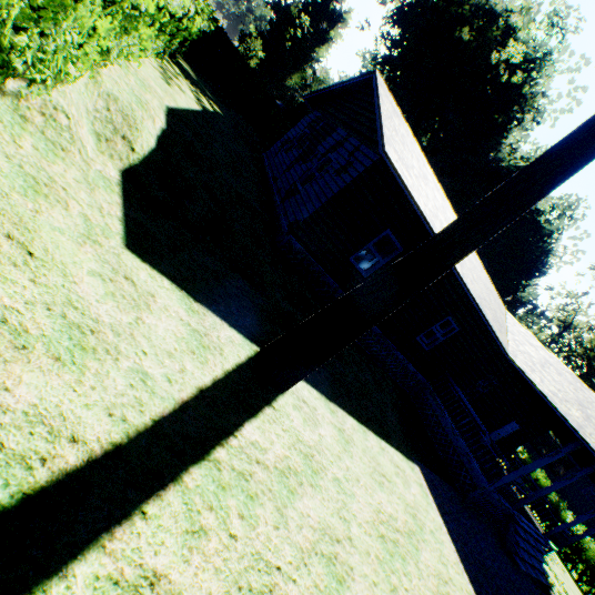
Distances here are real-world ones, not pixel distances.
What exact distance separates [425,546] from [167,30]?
46.1ft

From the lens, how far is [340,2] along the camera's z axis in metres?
61.4

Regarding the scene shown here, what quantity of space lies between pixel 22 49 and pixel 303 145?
12267mm

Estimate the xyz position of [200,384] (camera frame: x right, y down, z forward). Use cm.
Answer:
(-131, 119, 488)

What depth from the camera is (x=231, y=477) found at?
426 cm

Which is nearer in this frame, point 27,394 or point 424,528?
point 27,394

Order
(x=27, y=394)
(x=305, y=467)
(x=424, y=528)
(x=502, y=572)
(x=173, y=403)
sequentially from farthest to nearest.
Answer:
(x=502, y=572) → (x=424, y=528) → (x=305, y=467) → (x=173, y=403) → (x=27, y=394)

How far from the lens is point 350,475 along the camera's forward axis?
6.73m

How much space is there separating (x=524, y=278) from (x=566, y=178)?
45727mm

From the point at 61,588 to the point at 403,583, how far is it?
5.61m

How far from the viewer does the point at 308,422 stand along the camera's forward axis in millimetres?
6697

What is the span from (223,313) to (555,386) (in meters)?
13.8

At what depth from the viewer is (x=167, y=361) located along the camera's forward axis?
4.65 metres

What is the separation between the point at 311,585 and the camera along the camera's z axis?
4201 millimetres

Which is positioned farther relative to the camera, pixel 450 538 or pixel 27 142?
pixel 450 538

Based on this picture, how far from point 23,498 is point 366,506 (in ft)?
18.5

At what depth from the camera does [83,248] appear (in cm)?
473

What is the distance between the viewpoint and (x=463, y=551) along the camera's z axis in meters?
9.20

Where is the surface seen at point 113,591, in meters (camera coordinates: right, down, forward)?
(-1.35, 2.16, 2.64)

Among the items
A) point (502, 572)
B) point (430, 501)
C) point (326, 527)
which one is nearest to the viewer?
point (326, 527)

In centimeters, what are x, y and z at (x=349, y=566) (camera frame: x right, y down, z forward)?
(74, 384, 499)

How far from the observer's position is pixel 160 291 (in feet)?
18.1

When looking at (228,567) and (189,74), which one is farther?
(189,74)
